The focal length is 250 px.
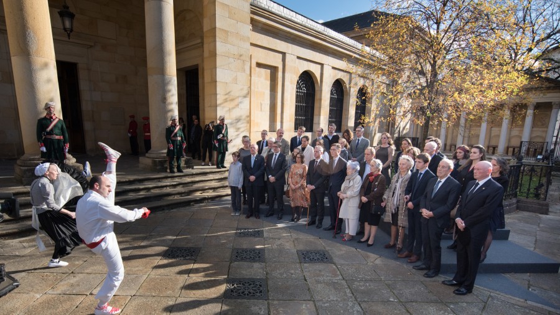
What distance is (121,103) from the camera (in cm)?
1155

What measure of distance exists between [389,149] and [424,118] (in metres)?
5.79

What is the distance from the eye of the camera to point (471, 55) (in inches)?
355

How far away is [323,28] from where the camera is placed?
13.4 metres

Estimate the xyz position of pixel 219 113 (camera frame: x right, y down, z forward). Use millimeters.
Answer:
(-2345, -1696, 9656)

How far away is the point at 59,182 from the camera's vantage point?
13.2 feet

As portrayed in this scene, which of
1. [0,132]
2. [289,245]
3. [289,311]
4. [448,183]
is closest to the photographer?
[289,311]

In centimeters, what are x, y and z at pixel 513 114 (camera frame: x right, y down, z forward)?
(2254, -417, 2409)

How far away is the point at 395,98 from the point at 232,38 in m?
7.10

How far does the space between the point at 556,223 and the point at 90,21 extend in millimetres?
17915

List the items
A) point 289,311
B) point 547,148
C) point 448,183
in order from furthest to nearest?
point 547,148
point 448,183
point 289,311

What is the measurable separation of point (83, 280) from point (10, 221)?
2.85 m

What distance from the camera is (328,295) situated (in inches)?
140

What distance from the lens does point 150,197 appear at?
6820mm

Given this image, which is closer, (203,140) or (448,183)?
(448,183)

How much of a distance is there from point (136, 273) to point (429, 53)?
11.8 m

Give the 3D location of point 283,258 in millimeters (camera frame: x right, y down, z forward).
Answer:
(62, 1831, 4523)

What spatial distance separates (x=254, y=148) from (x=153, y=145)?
4.20 meters

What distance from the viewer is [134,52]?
11.7m

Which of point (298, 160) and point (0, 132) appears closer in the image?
point (298, 160)

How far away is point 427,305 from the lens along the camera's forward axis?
3395mm

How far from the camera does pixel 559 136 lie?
21.6m

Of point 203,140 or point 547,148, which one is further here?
point 547,148
